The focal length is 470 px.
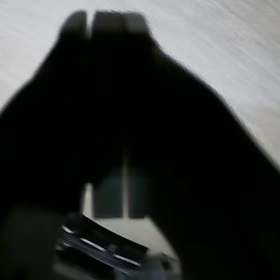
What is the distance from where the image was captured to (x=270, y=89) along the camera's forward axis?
2.730ft

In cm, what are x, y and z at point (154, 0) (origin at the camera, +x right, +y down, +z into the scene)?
(2.3, -21.9, 72.2)

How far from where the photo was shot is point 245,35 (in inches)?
29.12

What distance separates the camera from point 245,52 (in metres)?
0.770

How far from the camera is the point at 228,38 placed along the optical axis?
75.2 centimetres

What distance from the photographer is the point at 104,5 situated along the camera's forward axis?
0.761m

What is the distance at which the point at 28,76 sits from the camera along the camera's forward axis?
39.13 inches

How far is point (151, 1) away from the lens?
726 mm

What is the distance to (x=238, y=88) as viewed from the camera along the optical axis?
85.3 centimetres

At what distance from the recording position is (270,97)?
0.850m
